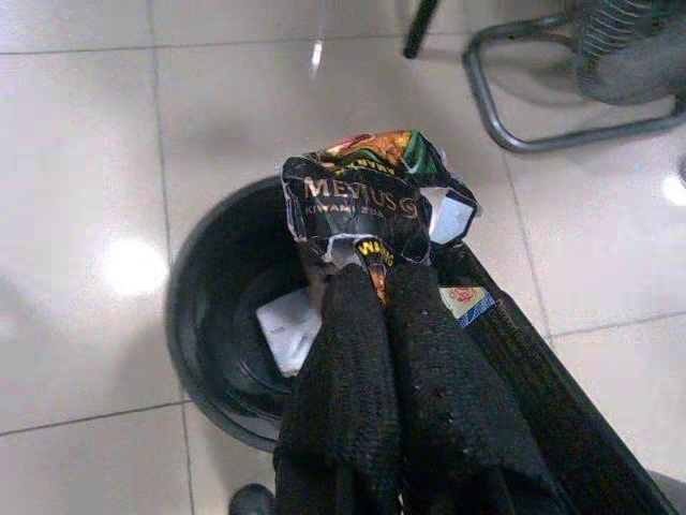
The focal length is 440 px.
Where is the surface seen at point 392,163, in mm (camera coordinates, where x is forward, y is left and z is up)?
(122, -13, 27)

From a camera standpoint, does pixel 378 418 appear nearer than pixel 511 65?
Yes

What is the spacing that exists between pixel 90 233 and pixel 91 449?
292 mm

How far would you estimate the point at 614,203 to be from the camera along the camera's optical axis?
30.55 inches

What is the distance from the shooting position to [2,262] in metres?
0.598

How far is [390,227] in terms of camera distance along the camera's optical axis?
0.111 m

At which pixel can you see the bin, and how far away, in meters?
(220, 323), 0.534 meters

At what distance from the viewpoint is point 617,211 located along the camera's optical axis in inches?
30.46

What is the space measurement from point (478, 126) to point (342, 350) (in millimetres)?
765

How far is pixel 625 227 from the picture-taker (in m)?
0.769

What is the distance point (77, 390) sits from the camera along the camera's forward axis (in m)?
0.576

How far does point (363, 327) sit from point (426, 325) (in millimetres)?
10

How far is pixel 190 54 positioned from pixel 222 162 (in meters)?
0.198

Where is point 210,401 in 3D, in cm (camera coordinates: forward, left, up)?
(35.9, 11.1, -11.7)

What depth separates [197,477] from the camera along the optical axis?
0.574 m

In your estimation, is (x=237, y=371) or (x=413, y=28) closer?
(x=237, y=371)

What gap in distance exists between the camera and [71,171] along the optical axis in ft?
2.092

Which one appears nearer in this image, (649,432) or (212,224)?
(212,224)
